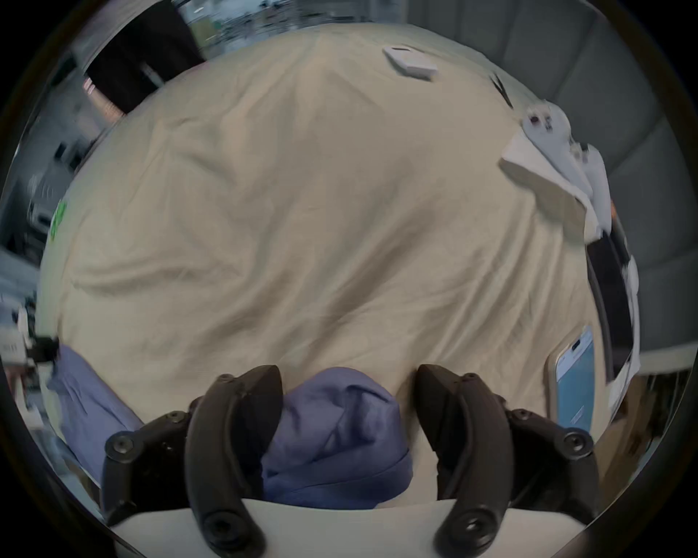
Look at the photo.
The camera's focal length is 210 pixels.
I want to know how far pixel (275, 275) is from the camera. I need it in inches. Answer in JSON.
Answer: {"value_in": 4.1}
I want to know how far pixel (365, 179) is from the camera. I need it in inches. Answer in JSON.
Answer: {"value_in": 4.6}
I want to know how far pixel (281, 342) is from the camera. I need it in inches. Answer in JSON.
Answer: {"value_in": 3.8}
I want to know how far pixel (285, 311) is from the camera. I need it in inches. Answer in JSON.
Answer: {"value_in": 3.9}
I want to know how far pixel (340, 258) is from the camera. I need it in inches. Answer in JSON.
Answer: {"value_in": 4.2}
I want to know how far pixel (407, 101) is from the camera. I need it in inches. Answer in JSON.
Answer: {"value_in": 5.4}
